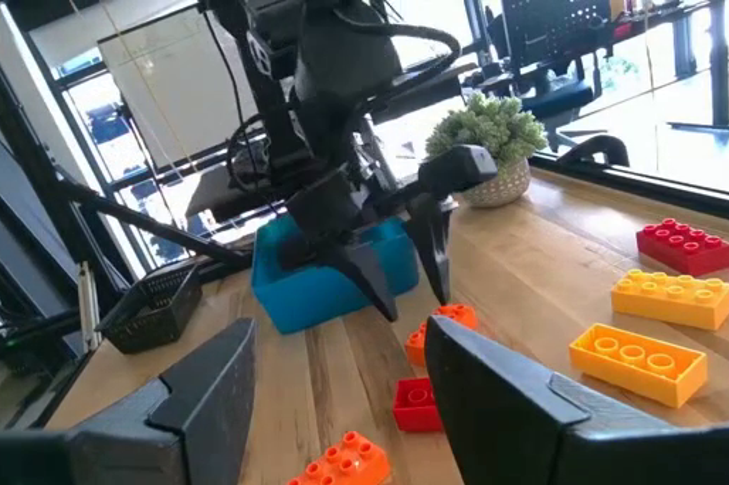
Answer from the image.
In the image seen by the wrist camera, must the arm shift upward or downward to aim at the orange block at (x=654, y=368)? -> down
I need the distance between the fingertips and the orange brick at (x=682, y=299). -> 328 millimetres
What is the depth value of the orange block at (x=654, y=368)? -> 272 millimetres
What lateral and vertical jog brings the TCP onto the line toward the red block at (x=417, y=419)? -> right 67 millimetres, then down 158 millimetres
How far must you still advance to be level with the red block at (x=417, y=419)? -> 159 millimetres
Where does the orange block at (x=654, y=368) sit laterally compared with the fingertips? -> right 198 millimetres
